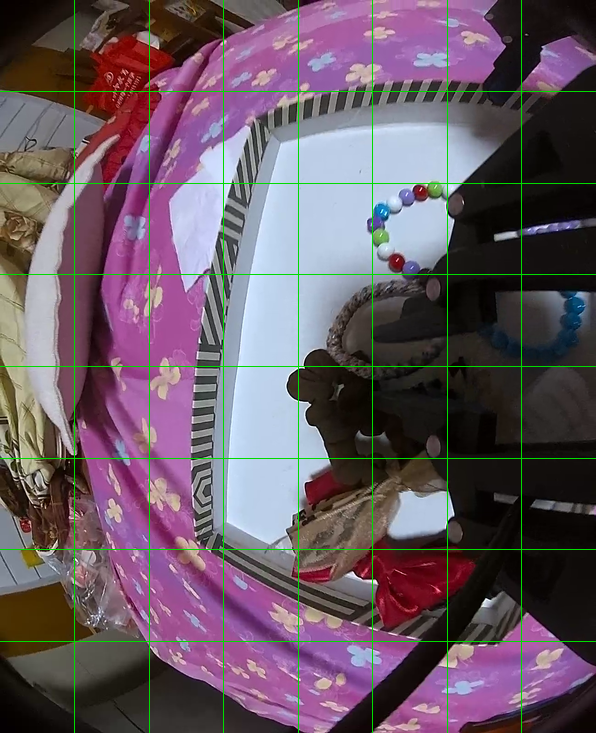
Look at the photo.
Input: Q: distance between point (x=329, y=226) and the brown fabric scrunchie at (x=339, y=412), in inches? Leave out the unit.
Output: 4.5
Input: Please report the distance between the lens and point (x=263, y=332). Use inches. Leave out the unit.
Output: 7.2
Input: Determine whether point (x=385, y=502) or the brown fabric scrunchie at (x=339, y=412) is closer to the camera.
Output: point (x=385, y=502)
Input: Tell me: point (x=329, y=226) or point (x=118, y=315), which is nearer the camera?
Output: point (x=329, y=226)
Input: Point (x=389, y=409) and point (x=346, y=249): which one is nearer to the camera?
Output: point (x=389, y=409)
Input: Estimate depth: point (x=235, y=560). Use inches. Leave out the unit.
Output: 6.2
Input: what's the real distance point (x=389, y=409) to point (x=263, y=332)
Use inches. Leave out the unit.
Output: 4.1
